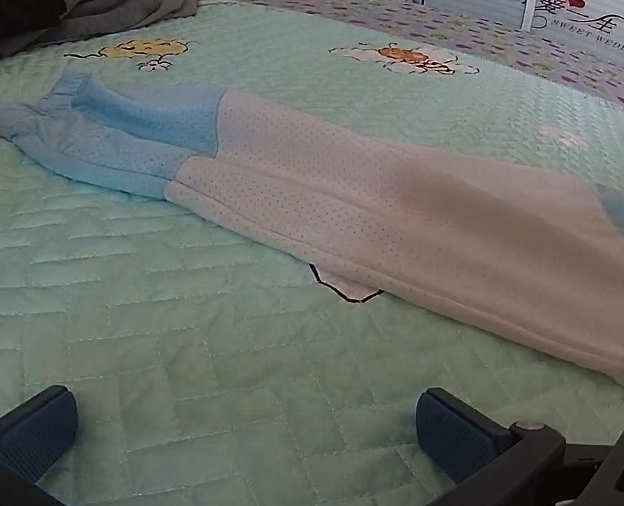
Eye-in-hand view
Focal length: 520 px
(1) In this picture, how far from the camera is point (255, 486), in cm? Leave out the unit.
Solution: 12.9
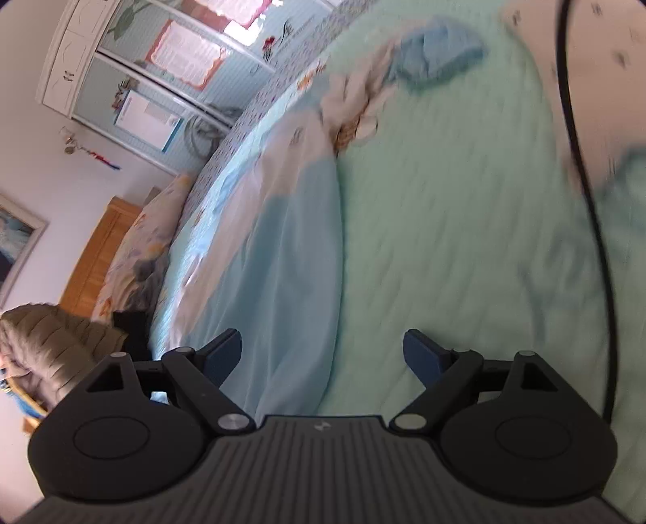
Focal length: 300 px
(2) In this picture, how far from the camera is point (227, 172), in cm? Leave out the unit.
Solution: 81.9
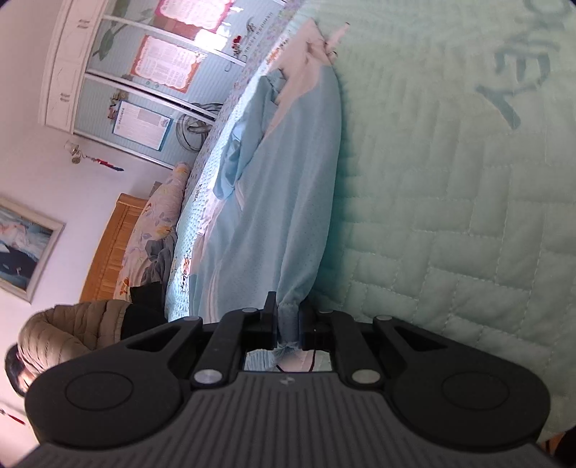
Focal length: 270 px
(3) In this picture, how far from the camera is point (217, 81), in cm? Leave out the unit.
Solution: 216.3
